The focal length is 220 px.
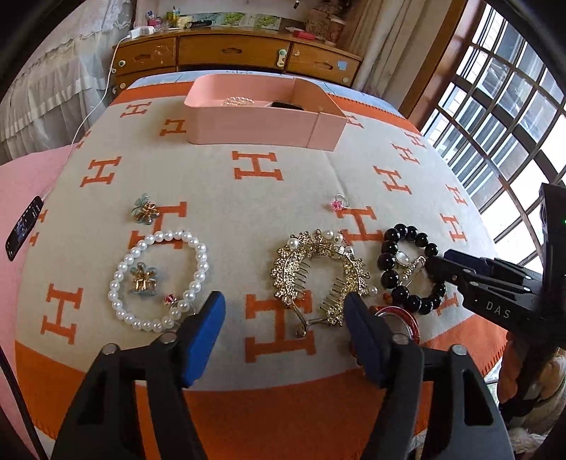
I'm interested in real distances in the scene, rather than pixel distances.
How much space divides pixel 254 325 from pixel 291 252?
2.30 inches

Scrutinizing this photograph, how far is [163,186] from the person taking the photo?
170 millimetres

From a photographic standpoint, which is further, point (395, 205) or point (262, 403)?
point (395, 205)

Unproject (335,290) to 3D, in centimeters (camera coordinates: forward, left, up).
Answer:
(15.3, -3.9, -3.7)

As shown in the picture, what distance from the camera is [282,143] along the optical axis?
228 millimetres

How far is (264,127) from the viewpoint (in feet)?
0.68

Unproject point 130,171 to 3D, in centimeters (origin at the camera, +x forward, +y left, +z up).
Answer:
(17.1, 15.1, 6.9)

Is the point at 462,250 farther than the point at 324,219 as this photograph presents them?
Yes

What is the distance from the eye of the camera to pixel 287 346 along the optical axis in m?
0.13

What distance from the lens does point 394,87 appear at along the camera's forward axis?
0.73 m

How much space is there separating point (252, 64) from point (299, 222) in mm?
945

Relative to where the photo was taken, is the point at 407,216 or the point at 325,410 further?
the point at 407,216

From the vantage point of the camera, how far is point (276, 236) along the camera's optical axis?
0.547ft

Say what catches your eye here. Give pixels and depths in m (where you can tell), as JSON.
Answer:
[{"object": "red bangle", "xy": [407, 318]}, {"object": "pink-stone ring", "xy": [339, 202]}, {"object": "flower earring", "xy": [142, 280], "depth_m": 0.116}, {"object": "pink box", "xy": [248, 124], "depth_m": 0.198}, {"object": "wooden dresser", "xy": [233, 52]}, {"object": "window", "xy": [502, 117]}]

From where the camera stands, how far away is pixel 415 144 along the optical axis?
0.35 m

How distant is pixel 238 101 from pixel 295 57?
749 millimetres

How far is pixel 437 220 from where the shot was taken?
229mm

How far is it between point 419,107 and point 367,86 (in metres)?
0.30
